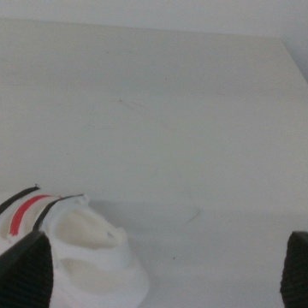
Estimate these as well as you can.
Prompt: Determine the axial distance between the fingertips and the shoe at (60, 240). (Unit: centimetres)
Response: approx. 10.2cm

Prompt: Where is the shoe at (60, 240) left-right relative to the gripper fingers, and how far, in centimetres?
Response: 6.0cm left

